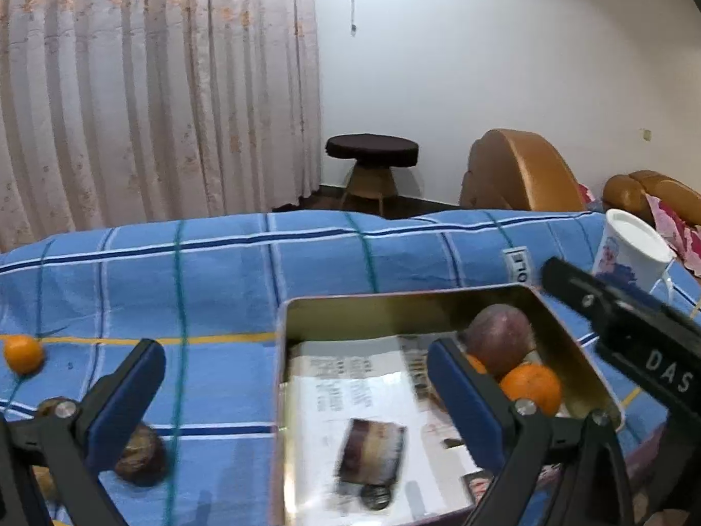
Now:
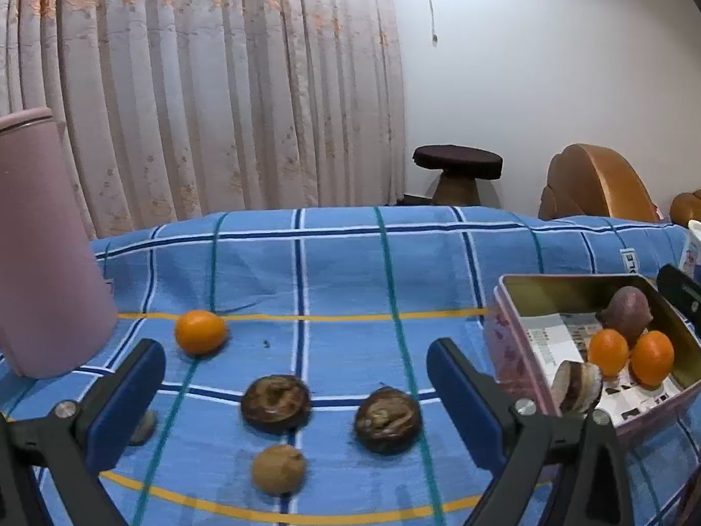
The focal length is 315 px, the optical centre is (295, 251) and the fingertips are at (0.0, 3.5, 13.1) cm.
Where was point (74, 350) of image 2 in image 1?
out of view
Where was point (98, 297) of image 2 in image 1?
out of view
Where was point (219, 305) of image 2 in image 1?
[44, 327]
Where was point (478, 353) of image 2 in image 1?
[265, 386]
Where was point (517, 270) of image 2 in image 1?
[330, 288]
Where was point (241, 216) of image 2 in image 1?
[65, 239]
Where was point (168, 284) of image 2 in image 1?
[14, 307]
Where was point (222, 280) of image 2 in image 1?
[46, 303]
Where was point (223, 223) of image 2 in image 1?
[51, 246]
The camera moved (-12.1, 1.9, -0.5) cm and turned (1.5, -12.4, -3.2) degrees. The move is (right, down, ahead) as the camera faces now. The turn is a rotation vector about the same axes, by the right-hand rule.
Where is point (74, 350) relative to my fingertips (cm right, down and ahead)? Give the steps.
Same point in image 1: out of view, so can't triangulate
Depth ≈ 21.1 cm
Right of the camera ≈ -18.9 cm
Down from the camera ≈ 8.4 cm
Offset = (right, down, depth) - fingertips = (-18.9, 8.4, 21.1) - (0.0, 3.5, 13.1) = (-18.9, 4.9, 8.0) cm
Between the fingers? no
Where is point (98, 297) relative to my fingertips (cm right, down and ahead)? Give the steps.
Same point in image 1: out of view, so can't triangulate
Depth ≈ 24.7 cm
Right of the camera ≈ -18.1 cm
Down from the camera ≈ 4.2 cm
Offset = (right, down, depth) - fingertips = (-18.1, 4.2, 24.7) - (0.0, 3.5, 13.1) = (-18.1, 0.7, 11.6) cm
Between the fingers? no
